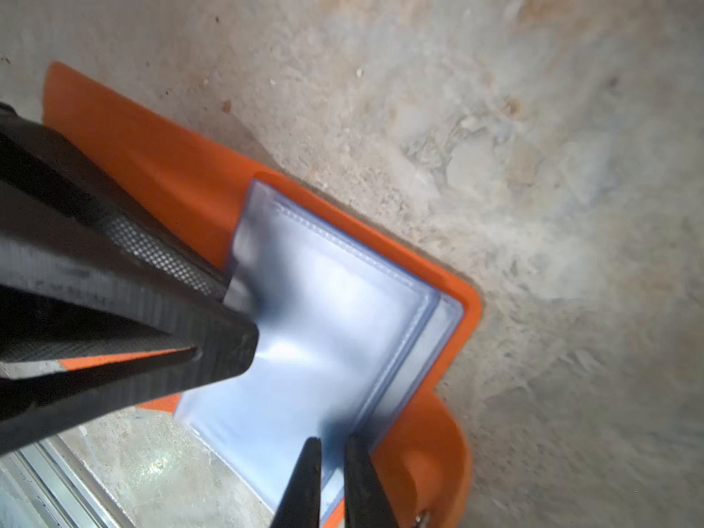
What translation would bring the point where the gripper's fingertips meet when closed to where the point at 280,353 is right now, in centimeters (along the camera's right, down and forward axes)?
(-1.5, -2.9, 0.3)

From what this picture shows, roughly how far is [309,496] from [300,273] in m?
0.053

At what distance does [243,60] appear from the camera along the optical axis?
3.81 inches

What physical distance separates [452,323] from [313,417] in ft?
0.168

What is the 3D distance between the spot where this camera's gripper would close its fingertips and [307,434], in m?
0.008

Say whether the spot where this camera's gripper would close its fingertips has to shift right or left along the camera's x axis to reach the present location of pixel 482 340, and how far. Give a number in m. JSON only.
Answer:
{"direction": "right", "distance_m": 0.044}

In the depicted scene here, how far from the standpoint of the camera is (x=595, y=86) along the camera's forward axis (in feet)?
0.228

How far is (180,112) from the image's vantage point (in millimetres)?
108

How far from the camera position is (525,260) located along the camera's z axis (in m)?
0.077

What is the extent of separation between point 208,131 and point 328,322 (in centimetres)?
7.7

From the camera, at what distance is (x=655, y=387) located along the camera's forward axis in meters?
0.071

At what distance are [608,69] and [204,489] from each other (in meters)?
0.191

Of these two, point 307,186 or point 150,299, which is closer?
point 150,299

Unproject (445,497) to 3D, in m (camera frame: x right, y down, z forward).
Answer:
(0.027, 0.063, 0.083)

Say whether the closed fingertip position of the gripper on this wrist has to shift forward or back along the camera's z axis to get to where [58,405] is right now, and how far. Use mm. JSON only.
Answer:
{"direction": "back", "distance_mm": 32}

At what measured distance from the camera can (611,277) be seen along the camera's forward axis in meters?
0.071

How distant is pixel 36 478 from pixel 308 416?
0.809 ft

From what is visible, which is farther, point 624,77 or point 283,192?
point 283,192

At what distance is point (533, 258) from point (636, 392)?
36mm

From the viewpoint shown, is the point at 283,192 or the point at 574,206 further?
the point at 283,192

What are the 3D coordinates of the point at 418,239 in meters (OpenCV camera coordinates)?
(0.018, -0.006, 0.084)

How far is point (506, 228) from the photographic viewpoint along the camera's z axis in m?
0.077

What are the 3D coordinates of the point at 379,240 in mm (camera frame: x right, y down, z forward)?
(7, -6, 86)

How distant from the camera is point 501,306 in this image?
0.260 ft

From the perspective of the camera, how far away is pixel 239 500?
0.392 ft
